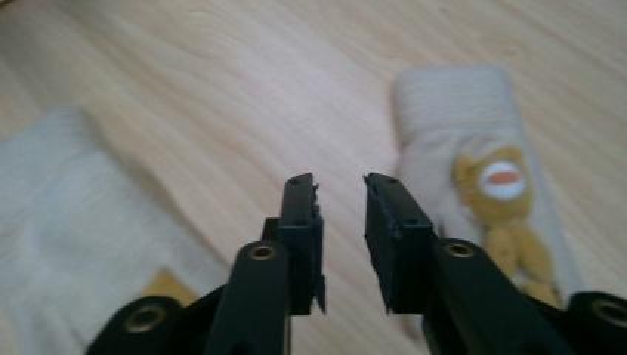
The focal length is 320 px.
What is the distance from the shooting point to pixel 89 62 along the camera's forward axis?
23.1cm

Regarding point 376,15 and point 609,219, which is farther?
point 376,15

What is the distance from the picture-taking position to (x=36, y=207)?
6.91 inches

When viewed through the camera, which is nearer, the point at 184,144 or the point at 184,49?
the point at 184,144

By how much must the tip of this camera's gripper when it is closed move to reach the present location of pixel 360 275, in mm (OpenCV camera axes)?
(18, 49, 69)

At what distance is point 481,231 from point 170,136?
0.196m

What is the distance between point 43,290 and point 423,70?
0.257 m

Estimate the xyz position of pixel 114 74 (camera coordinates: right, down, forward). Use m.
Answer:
(-0.141, -0.073, 0.227)

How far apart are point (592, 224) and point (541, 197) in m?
0.032

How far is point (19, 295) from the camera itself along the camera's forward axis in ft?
0.578

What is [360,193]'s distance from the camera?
197 millimetres

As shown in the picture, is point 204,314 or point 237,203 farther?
point 237,203

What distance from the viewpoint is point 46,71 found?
0.228 metres

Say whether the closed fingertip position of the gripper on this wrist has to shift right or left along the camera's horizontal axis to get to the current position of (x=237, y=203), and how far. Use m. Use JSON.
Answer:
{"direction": "left", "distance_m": 0.054}

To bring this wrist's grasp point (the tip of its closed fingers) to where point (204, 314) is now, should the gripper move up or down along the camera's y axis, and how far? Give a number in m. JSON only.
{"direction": "down", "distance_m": 0.020}

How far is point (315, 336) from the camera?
17.0 cm

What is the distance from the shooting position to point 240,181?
0.652 feet

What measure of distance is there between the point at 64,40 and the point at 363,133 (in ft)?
0.760

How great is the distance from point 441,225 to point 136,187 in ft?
0.575

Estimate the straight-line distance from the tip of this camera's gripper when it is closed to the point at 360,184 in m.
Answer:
0.089

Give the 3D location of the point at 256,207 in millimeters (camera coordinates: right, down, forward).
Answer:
(-34, 18, 193)

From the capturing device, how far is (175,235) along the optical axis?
186 millimetres

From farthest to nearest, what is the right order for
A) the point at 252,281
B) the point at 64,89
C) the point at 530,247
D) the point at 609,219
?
the point at 64,89
the point at 609,219
the point at 530,247
the point at 252,281

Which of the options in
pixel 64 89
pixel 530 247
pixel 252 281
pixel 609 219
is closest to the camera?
pixel 252 281

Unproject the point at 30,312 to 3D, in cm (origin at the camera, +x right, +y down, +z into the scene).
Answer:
(-15.3, 7.3, 17.3)

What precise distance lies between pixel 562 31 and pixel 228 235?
28.3cm

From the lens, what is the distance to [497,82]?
20.5cm
